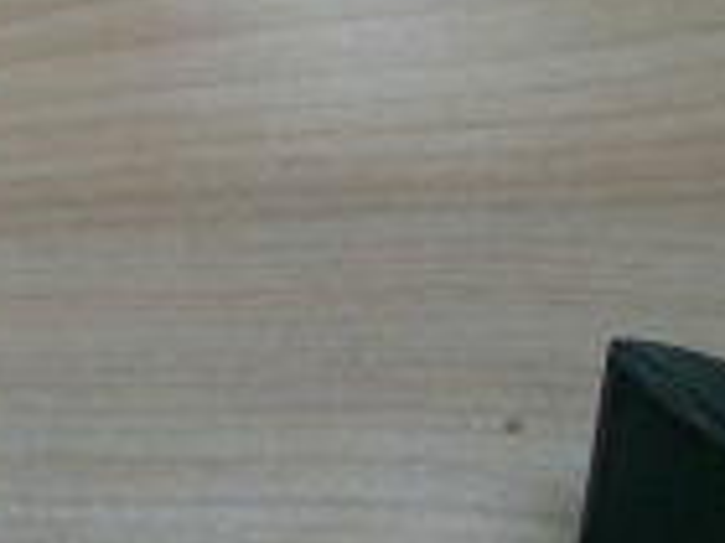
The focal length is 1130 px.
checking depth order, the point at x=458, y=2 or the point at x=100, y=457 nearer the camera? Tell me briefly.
The point at x=100, y=457, it seems.
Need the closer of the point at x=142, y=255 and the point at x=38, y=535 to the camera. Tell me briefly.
Should be the point at x=38, y=535.
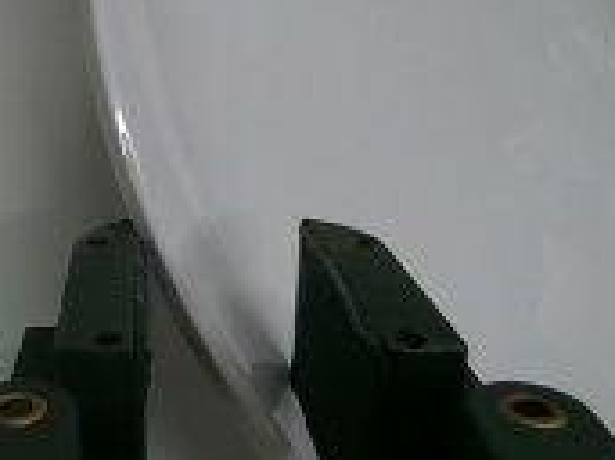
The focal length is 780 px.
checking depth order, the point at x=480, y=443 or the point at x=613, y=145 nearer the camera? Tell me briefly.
The point at x=480, y=443, it seems.
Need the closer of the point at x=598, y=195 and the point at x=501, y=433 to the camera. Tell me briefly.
Should be the point at x=501, y=433.
